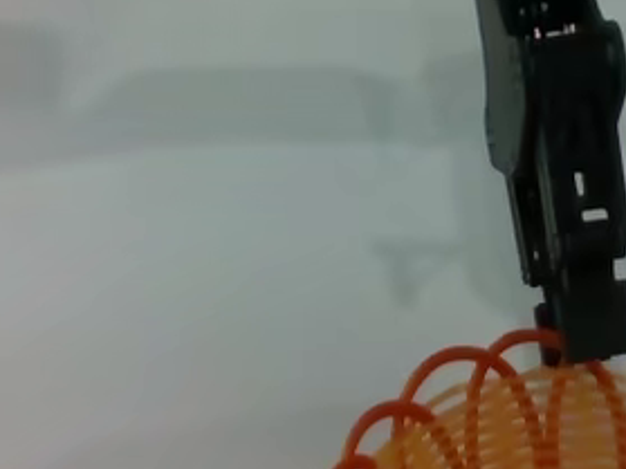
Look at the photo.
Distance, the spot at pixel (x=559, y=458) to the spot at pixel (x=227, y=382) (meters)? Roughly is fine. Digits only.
0.11
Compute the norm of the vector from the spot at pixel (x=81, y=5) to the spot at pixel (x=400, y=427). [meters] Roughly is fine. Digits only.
0.34
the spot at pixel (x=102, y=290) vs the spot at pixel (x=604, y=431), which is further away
spot at pixel (x=102, y=290)
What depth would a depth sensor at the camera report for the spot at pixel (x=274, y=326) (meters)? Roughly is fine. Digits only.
0.43
